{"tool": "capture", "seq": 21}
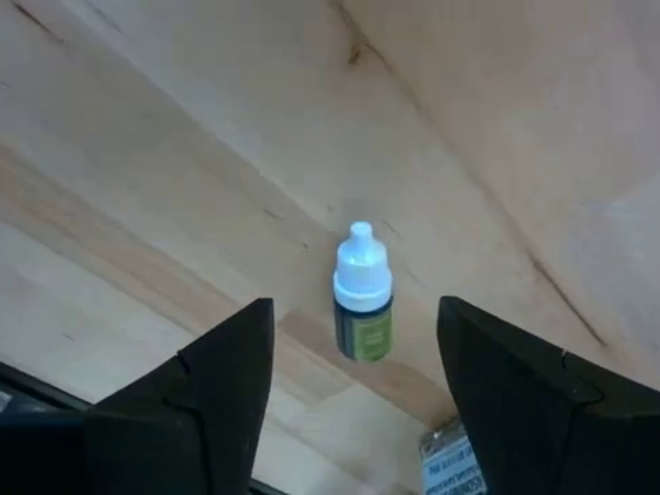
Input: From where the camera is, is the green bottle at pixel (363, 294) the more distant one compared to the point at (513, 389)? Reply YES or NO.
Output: YES
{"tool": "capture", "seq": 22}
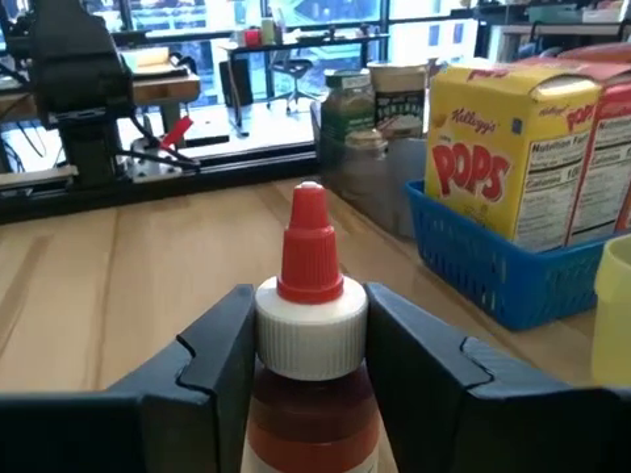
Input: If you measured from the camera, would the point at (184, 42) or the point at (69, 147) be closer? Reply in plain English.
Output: Of the point at (184, 42) and the point at (69, 147), nearest the camera position is the point at (69, 147).
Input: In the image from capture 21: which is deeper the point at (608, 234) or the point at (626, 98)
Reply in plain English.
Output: Comparing the point at (626, 98) and the point at (608, 234), the more distant object is the point at (608, 234).
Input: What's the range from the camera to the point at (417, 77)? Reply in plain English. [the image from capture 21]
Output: The point at (417, 77) lies at roughly 11.0 centimetres from the camera.
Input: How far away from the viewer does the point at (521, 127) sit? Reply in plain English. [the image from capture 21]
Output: The estimated depth of the point at (521, 127) from the camera is 11.7 centimetres.
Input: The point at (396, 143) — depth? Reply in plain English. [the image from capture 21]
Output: The point at (396, 143) lies at roughly 12.0 centimetres from the camera.
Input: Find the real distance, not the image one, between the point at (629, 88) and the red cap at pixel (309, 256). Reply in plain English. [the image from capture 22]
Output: The vector from the point at (629, 88) to the red cap at pixel (309, 256) has a length of 21.4 centimetres.
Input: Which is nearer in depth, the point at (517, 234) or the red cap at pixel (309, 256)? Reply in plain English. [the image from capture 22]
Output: The nearer to the camera, of the point at (517, 234) and the red cap at pixel (309, 256), is the red cap at pixel (309, 256).
